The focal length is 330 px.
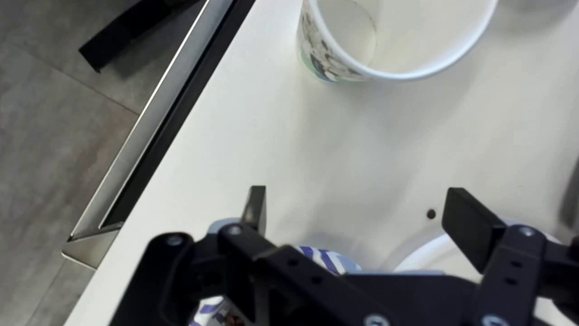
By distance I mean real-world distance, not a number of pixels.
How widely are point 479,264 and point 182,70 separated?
253mm

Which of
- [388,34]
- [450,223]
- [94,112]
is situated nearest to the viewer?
[450,223]

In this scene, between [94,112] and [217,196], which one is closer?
[217,196]

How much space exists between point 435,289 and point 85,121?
3.760ft

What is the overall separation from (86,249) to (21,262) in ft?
3.461

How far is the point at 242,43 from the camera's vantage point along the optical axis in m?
0.243

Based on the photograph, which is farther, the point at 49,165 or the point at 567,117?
the point at 49,165

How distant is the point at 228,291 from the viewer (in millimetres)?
115

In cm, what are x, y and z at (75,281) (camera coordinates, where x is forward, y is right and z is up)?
(107.7, -70.3, -37.9)

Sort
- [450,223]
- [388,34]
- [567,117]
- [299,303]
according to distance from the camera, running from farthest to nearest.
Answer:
[567,117] → [388,34] → [450,223] → [299,303]

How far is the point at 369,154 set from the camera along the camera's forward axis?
0.874 ft

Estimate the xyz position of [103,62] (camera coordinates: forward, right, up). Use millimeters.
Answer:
(861, -488, 264)

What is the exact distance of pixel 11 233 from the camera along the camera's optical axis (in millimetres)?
1035

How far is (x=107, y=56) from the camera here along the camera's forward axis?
0.859 metres

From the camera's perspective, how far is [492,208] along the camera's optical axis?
0.947 feet

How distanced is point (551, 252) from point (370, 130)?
0.165m

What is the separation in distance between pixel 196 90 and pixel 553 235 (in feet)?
1.126

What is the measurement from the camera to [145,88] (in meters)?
1.019

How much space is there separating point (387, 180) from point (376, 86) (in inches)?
2.99

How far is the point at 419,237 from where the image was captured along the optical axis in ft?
0.925

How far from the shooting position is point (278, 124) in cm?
25.4

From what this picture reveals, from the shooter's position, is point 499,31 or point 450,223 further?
point 499,31

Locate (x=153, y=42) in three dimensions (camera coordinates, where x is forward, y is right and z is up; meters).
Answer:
(1.001, -0.419, 0.368)
